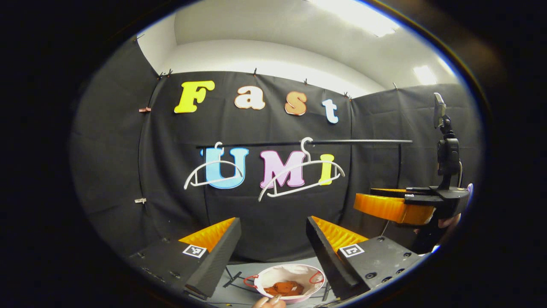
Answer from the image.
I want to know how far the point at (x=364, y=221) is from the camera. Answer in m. Depth: 0.803 m.
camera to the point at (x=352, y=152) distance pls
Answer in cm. Close to 111.5 cm.
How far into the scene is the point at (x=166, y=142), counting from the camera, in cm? It's about 74.3 cm away.
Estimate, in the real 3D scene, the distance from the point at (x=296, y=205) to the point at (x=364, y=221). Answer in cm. roughly 60.7 cm
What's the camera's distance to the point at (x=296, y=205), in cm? About 100.3 cm.
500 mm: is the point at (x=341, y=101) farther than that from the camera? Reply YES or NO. YES.
